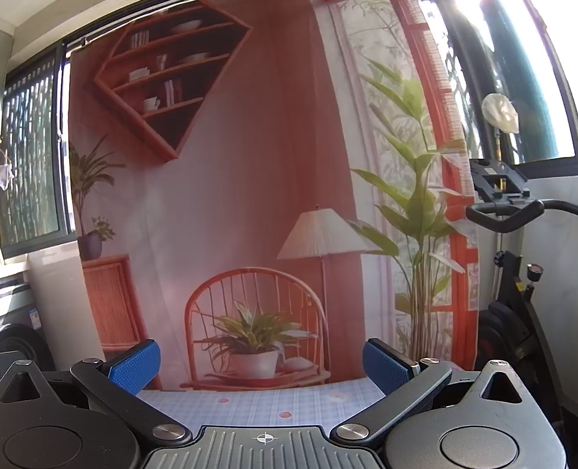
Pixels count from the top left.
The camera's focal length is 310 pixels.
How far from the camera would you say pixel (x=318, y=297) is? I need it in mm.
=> Roughly 824 millimetres.
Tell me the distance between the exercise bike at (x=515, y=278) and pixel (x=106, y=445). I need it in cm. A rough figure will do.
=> Roughly 103 centimetres.
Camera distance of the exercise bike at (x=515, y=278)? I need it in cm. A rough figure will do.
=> Roughly 77 centimetres.
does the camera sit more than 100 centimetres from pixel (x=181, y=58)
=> Nope.
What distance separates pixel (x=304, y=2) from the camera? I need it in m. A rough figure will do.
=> Roughly 0.76 metres.
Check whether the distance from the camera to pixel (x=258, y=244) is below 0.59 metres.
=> Nope.
